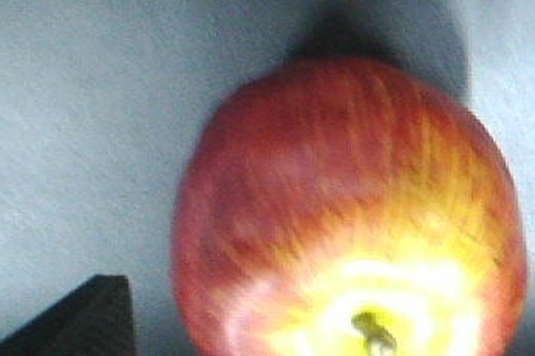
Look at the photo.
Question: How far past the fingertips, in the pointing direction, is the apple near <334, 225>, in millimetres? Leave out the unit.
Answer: 20

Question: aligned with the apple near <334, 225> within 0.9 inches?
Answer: Yes.

